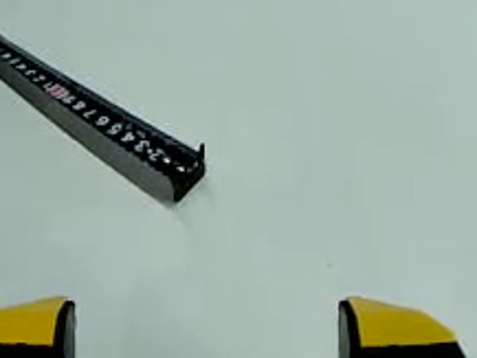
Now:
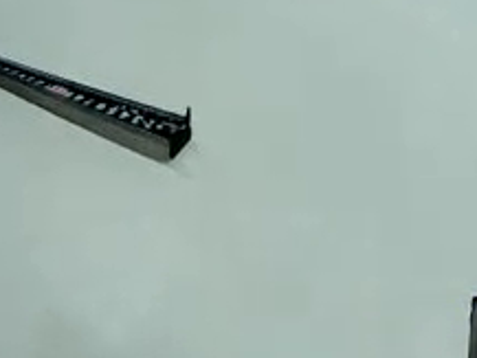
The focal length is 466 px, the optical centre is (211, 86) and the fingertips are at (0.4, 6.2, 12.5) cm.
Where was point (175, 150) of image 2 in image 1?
[181, 192]
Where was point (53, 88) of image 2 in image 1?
[54, 89]
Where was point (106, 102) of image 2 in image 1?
[110, 116]
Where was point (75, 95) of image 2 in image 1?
[77, 101]
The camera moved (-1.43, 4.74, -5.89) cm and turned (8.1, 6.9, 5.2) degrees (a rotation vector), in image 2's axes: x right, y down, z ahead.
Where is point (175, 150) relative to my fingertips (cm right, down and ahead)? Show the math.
Same point in image 1: (181, 192)
Lens distortion: small
Without the rotation = (181, 192) rotated by (-8.1, -6.9, -5.2) degrees = (135, 271)
Parallax in y = 271 - 150 = 121 px
Pixels from centre = 271 - 86 = 185 px
Depth = (focal length × move down - pixels from centre × move ahead) / parallax = (466 × 4.74 - 185 × (-5.89)) / 121 = (2208.84 - (-1089.65)) / 121 = 3298.49 / 121 = 27.3 cm
Right of the camera = (x - centre x) × depth / focal length = (175 - 211) × 27.3 / 466 = -2.1 cm
Down from the camera = (y - centre y) × depth / focal length = (150 - 86) × 27.3 / 466 = 3.7 cm
From the fingertips = (right, down, depth) - fingertips = (-2.1, 3.7, 27.3) - (0.4, 6.2, 12.5) = (-2.5, -2.5, 14.8) cm
Between the fingers? no
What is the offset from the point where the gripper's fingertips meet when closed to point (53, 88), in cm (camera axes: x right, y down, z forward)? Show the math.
Same point in image 1: (54, 89)
Lens distortion: small
Without the rotation = (54, 89) rotated by (-8.1, -6.9, -5.2) degrees = (-10, 175)
Parallax in y = 175 - 88 = 87 px
Pixels from centre = 175 - 86 = 89 px
Depth = (focal length × move down - pixels from centre × move ahead) / parallax = (466 × 4.74 - 89 × (-5.89)) / 87 = (2208.84 - (-524.21)) / 87 = 2733.05 / 87 = 31.4 cm
Right of the camera ≈ -11.0 cm
Down from the camera ≈ 0.2 cm
From the fingertips = (right, down, depth) - fingertips = (-11.0, 0.2, 31.4) - (0.4, 6.2, 12.5) = (-11.4, -6.0, 18.9) cm
Between the fingers? no
